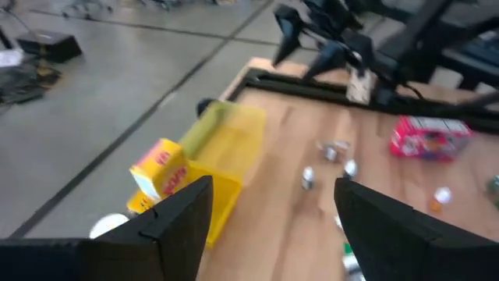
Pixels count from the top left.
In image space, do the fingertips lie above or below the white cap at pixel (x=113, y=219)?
above
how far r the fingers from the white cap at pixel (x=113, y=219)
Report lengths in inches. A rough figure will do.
approximately 11 inches
